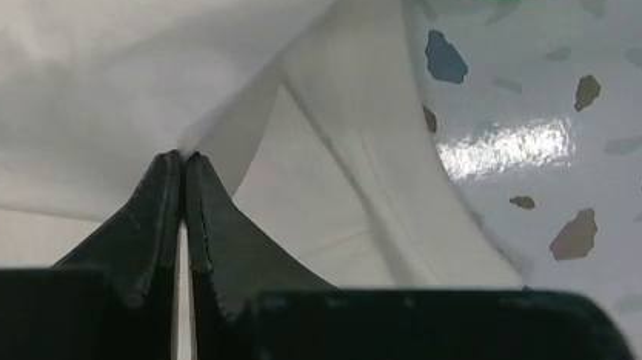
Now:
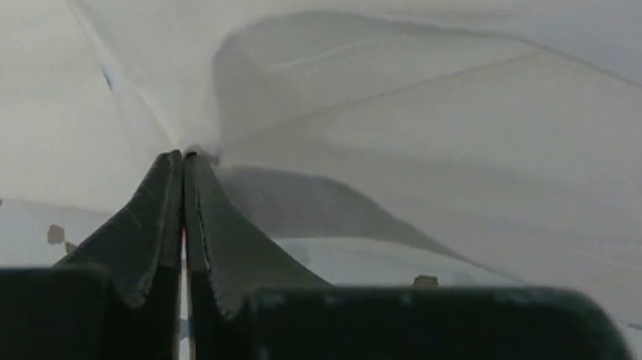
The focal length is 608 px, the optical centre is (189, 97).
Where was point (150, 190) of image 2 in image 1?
on the gripper
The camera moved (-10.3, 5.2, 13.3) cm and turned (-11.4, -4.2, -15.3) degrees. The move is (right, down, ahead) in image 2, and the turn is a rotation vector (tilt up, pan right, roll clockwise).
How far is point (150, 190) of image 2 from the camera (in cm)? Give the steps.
In image 1: it moves with the camera, so can't triangulate
Depth ≈ 11.8 cm
